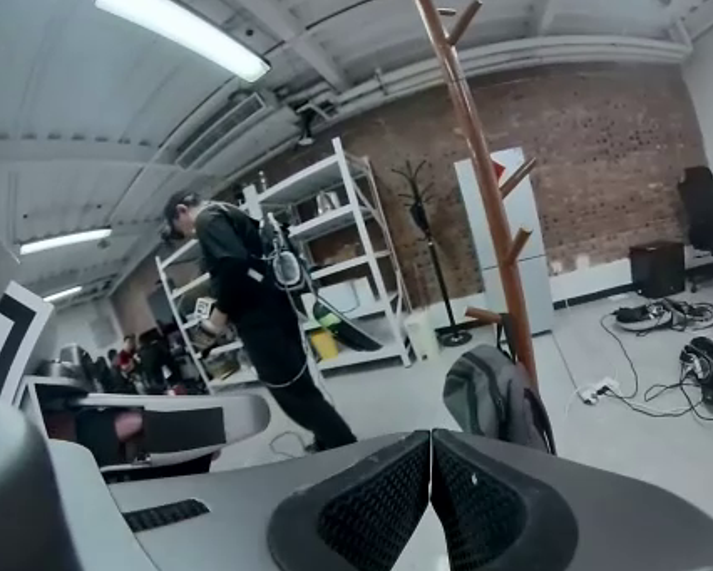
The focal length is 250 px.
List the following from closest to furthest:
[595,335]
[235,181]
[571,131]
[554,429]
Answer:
[554,429]
[595,335]
[571,131]
[235,181]

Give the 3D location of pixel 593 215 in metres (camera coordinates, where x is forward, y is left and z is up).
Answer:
(1.660, -2.128, 0.737)

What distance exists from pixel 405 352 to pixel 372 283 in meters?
0.82

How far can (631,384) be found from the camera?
28.43 inches

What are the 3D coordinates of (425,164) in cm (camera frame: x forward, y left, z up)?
(222.7, -60.2, 115.1)

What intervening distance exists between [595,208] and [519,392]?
2.53 m

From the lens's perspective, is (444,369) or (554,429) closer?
(554,429)

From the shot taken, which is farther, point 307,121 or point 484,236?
point 307,121

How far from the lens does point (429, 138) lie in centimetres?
216.3

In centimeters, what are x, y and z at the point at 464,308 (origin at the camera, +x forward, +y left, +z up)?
(233.4, -105.9, -22.6)

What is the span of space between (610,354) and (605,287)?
3.849 ft

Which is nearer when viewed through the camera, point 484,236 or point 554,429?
point 554,429

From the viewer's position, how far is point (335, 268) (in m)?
2.14

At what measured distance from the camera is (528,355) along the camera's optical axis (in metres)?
0.34

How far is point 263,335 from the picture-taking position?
3.262 feet

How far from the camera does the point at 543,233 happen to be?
189.8 centimetres

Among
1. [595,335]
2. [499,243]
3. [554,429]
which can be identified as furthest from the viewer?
[595,335]

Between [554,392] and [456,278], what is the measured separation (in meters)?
1.47

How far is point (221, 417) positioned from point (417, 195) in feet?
7.15

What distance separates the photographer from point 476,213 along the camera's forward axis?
161.4 centimetres

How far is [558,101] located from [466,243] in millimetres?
1685

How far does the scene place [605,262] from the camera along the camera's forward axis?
1.67 metres

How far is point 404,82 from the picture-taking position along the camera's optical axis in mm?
1912
